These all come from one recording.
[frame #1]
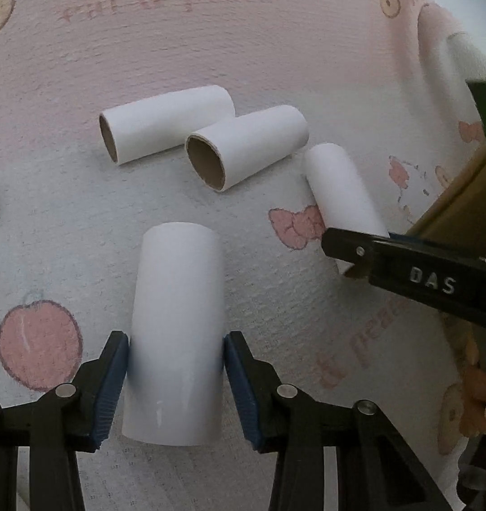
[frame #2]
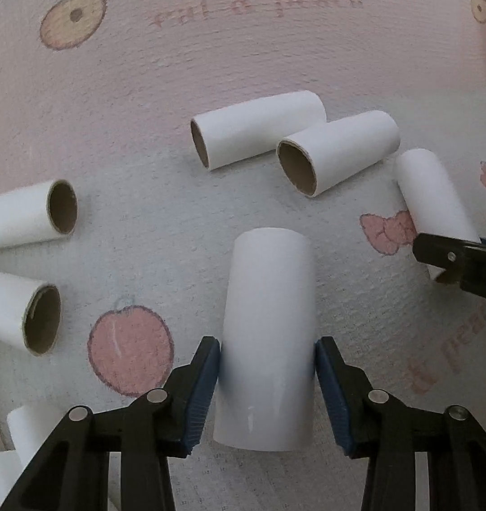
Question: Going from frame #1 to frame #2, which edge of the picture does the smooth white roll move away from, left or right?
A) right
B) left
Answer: B) left

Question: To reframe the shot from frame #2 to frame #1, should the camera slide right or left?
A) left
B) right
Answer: B) right

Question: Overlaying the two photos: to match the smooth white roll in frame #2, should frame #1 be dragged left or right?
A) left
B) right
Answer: B) right

